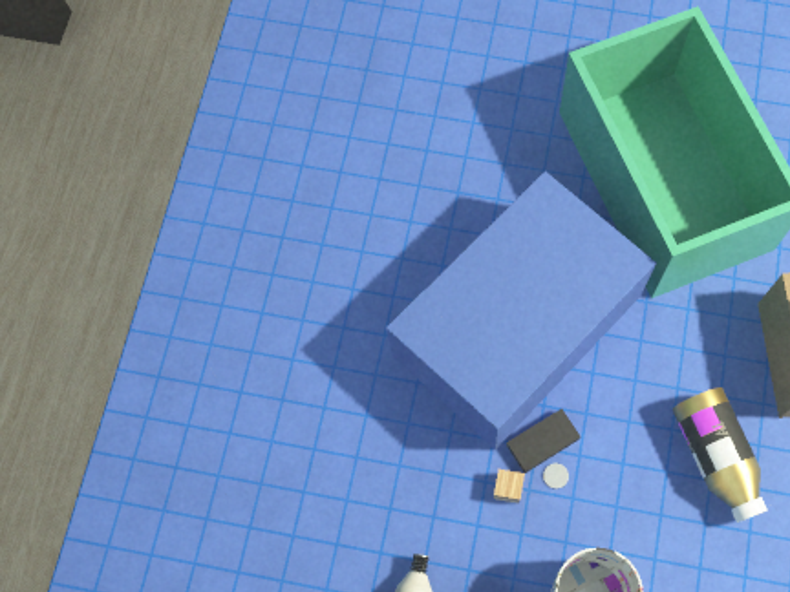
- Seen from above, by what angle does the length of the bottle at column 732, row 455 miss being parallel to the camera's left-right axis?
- 71°
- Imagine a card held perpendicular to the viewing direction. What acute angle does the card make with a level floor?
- 21°
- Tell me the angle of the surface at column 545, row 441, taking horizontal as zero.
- 0°
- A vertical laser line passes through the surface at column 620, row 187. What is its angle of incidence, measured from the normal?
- 90°
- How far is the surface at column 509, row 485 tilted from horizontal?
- 0°
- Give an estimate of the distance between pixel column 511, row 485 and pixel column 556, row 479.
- 5 centimetres
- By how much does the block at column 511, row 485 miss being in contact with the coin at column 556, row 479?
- 2 centimetres
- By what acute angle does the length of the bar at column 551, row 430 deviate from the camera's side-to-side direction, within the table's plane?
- 31°
